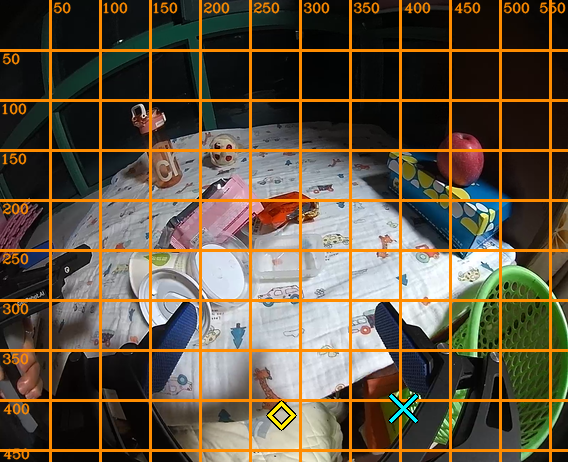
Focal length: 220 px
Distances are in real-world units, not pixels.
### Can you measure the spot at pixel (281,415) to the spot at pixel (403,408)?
8.6 in

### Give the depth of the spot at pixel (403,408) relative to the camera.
10.1 in

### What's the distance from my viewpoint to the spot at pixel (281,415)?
9.3 in

